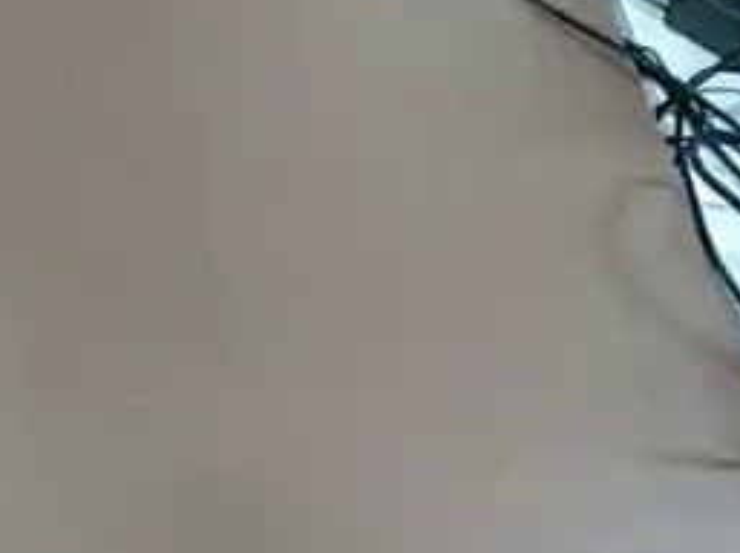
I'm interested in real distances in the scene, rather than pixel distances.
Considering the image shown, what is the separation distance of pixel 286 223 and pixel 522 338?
0.12m

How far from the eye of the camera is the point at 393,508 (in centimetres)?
44.3

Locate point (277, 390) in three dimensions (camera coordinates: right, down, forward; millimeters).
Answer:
(-38, 47, 456)

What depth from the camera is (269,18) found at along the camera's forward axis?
1.977ft

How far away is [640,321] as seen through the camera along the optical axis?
0.57 meters

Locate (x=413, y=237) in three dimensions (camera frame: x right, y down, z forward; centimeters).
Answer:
(2.0, -1.7, 54.4)

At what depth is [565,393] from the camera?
1.709 ft

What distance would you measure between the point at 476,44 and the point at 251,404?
30.2 centimetres

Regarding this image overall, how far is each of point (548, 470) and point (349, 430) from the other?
0.09 m

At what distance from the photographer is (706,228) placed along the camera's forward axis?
0.64 meters

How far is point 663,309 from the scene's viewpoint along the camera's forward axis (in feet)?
1.92

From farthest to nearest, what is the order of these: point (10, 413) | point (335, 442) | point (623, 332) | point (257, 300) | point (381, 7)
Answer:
point (381, 7), point (623, 332), point (257, 300), point (335, 442), point (10, 413)

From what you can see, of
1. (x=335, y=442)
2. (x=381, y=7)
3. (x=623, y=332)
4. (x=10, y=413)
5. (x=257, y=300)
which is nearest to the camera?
(x=10, y=413)

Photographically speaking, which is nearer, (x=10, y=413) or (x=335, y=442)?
(x=10, y=413)

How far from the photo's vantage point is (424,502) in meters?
0.45

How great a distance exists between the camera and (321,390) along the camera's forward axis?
465mm

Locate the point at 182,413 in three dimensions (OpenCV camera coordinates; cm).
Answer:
(-7.3, 5.4, 43.0)

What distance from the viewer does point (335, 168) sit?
1.809 feet

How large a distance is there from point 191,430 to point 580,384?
19.5 cm

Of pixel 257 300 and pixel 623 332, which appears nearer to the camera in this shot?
pixel 257 300

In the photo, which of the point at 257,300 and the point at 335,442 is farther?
the point at 257,300

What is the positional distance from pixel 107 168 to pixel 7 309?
3.64 inches

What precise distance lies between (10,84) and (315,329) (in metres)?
0.18
